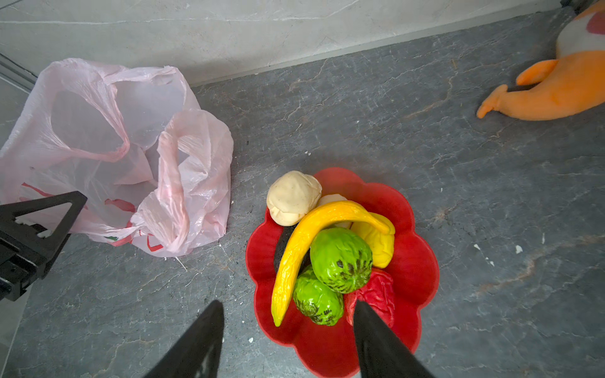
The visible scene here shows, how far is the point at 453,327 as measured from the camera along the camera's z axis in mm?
281

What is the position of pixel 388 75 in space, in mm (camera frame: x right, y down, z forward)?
(190, -211, 420)

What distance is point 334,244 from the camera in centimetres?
23.1

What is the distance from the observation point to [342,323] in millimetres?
293

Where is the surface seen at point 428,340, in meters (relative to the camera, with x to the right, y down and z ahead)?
(0.182, 0.189, 0.283)

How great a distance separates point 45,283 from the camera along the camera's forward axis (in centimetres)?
45.7

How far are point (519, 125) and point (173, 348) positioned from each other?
1.645 ft

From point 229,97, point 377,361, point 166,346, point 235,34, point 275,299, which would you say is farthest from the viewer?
point 229,97

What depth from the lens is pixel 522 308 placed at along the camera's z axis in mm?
271

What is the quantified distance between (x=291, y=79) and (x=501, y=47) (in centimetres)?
39.3

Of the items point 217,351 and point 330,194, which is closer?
point 217,351

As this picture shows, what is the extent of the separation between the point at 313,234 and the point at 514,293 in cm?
27.6

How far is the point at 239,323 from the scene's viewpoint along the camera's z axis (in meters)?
0.34

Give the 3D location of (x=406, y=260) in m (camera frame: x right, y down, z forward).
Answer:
(0.157, 0.091, 0.291)

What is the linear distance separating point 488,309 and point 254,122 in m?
0.48

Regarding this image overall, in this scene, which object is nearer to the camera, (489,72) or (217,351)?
(217,351)

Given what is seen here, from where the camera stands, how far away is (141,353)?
36.6 centimetres

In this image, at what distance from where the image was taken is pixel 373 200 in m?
0.32

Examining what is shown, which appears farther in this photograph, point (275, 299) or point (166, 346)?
point (166, 346)

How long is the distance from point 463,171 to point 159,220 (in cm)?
43.7

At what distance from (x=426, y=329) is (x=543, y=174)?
272 mm

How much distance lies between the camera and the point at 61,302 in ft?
1.43

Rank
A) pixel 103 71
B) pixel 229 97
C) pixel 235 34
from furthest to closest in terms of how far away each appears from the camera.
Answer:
pixel 229 97
pixel 235 34
pixel 103 71
